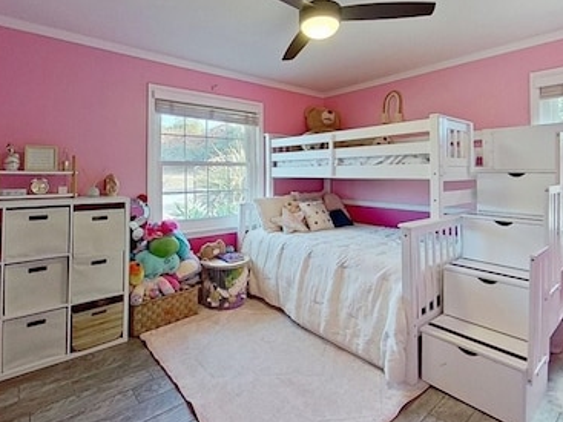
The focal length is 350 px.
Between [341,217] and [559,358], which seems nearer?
[559,358]

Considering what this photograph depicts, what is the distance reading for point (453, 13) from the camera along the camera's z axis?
2.33m

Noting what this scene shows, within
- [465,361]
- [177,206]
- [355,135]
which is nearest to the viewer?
[465,361]

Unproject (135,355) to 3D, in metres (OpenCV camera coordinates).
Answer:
(-1.01, 1.05, 2.71)

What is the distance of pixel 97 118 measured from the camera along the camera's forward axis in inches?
129

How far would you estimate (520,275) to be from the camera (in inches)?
72.2

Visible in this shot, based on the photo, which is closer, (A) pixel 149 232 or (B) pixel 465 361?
(B) pixel 465 361

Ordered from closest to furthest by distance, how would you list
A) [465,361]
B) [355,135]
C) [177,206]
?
1. [465,361]
2. [355,135]
3. [177,206]

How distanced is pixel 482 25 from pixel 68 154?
3397 mm

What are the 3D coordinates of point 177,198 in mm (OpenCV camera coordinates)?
(-992, -115, 3755)

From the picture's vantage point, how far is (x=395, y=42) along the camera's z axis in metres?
2.89

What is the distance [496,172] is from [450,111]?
4.08 feet

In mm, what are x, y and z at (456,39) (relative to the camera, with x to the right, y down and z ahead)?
(1468, -1422, 2748)

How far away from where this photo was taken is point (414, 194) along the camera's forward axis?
11.8ft

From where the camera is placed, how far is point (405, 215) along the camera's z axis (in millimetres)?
3695

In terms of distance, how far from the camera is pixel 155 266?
3220 millimetres

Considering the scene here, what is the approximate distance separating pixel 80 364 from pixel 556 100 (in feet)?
13.3

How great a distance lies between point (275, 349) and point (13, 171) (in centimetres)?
223

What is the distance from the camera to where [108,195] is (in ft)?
10.5

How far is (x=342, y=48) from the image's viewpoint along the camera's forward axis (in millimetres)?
3086

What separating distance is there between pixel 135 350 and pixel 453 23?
3.39 metres

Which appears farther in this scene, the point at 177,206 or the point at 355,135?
the point at 177,206

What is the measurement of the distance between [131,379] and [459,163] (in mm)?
2675
